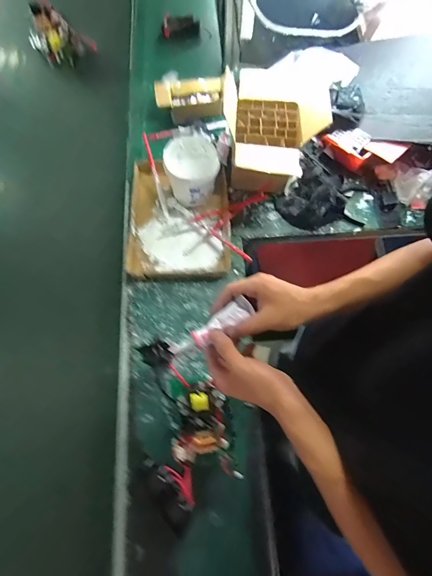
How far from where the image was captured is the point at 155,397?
599 mm

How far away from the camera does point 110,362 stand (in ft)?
3.388

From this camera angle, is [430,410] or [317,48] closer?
[430,410]

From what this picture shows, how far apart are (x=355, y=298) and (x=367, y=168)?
0.537 meters

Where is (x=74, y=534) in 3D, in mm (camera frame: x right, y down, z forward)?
(-312, 543, 631)

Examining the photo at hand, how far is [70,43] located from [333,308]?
3.722 feet

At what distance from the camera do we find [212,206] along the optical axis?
29.25 inches

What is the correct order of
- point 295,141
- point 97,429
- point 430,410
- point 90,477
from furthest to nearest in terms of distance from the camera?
point 97,429 > point 90,477 > point 295,141 > point 430,410

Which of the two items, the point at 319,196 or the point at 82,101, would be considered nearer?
the point at 319,196

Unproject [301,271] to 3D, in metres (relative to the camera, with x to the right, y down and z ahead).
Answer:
(0.317, -0.061, 1.067)

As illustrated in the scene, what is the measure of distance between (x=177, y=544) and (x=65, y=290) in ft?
2.841

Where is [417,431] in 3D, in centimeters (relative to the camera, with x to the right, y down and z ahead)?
(21.4, 15.2, 30.5)

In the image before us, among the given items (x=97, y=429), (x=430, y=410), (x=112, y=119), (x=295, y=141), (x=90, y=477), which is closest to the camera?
(x=430, y=410)

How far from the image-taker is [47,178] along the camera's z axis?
102.0 centimetres

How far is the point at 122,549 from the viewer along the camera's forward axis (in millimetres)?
519

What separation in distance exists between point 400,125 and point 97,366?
1.137 meters

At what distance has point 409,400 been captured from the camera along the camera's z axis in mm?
315

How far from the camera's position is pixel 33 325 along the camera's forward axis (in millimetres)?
967

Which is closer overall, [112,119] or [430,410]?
[430,410]

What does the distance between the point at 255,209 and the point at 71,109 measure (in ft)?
2.367

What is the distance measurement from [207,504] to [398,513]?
37.4 centimetres

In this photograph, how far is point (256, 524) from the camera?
0.535m

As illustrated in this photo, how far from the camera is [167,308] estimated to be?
2.168ft
